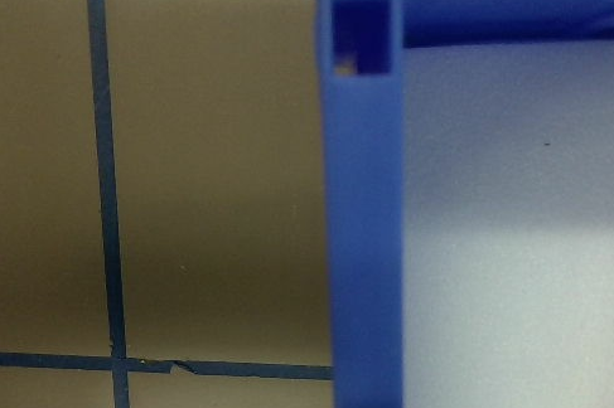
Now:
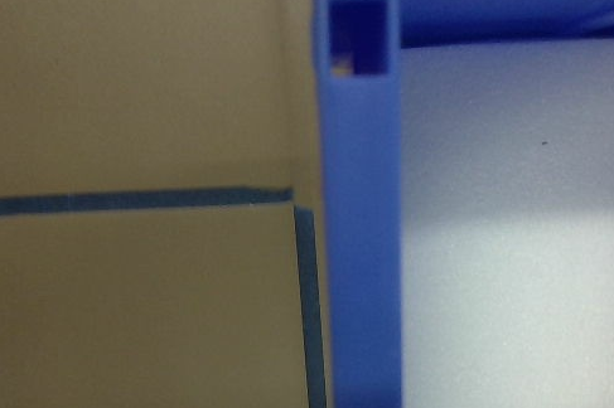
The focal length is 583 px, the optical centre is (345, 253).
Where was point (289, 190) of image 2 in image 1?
out of view
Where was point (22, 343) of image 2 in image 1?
out of view
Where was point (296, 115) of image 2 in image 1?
out of view
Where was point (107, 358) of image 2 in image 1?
out of view
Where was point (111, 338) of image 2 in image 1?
out of view
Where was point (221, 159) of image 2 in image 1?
out of view
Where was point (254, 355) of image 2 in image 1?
[53, 134]
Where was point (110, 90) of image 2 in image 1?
out of view
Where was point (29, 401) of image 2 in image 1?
out of view
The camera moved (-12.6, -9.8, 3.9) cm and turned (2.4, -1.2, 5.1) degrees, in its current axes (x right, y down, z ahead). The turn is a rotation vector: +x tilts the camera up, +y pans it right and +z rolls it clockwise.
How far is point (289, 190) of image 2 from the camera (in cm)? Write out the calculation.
In image 1: out of view, so can't triangulate
Depth by eye ≈ 30.4 cm
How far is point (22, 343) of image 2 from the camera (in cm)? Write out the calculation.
In image 1: out of view, so can't triangulate
Depth by eye ≈ 32.2 cm
